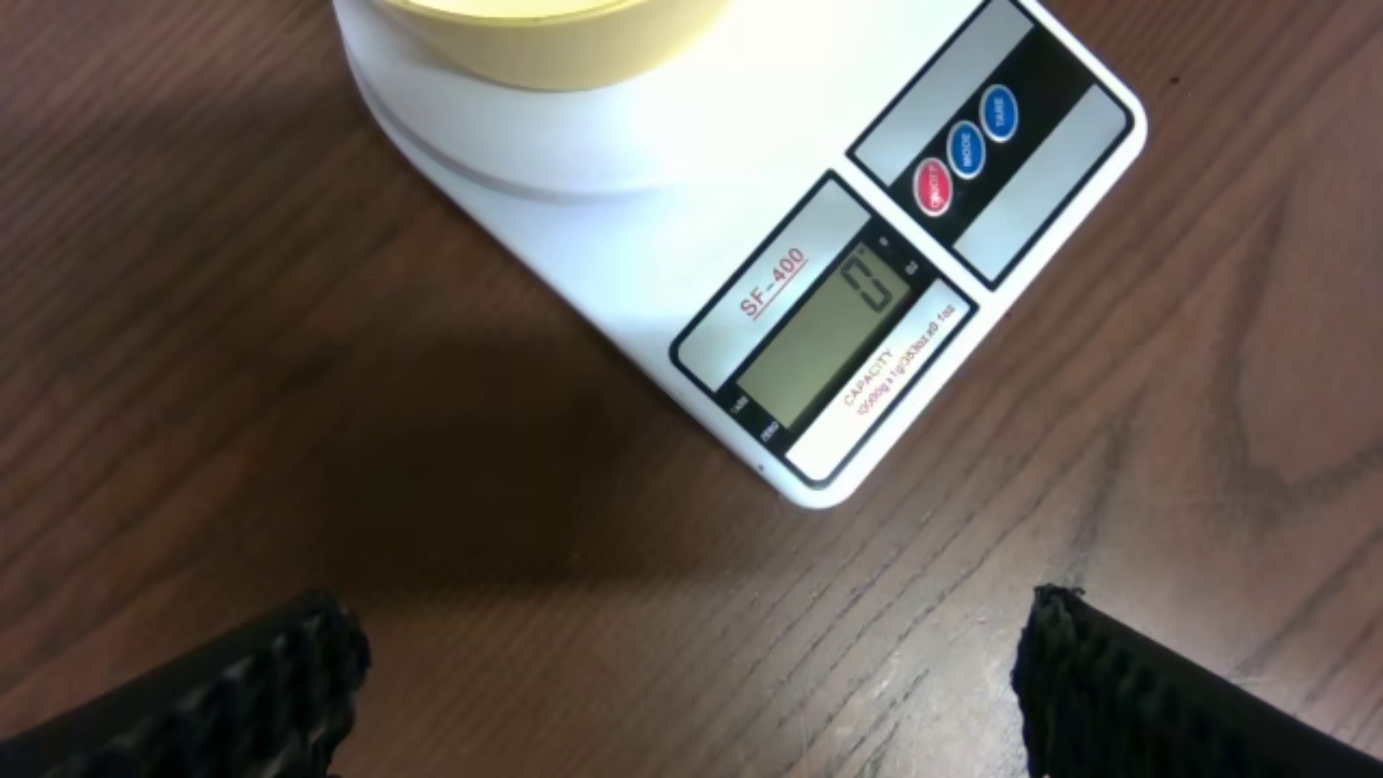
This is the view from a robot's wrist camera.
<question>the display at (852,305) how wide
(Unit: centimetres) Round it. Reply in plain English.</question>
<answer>The display at (852,305) is roughly 2 centimetres across.</answer>
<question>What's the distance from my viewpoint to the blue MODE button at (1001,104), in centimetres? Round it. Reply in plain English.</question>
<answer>The camera sees the blue MODE button at (1001,104) at a depth of 19 centimetres.</answer>
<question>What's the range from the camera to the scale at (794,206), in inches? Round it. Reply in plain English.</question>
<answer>Along the camera's viewing axis, the scale at (794,206) is 7 inches out.</answer>
